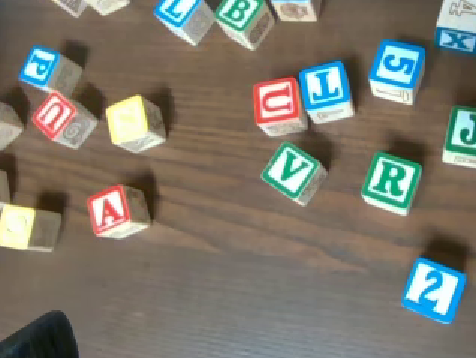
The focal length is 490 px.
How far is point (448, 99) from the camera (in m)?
0.332
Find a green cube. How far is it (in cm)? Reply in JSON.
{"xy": [470, 144], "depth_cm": 29.2}
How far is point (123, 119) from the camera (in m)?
0.358
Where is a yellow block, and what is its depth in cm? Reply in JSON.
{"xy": [18, 216], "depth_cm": 36.2}
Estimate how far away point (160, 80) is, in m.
0.393
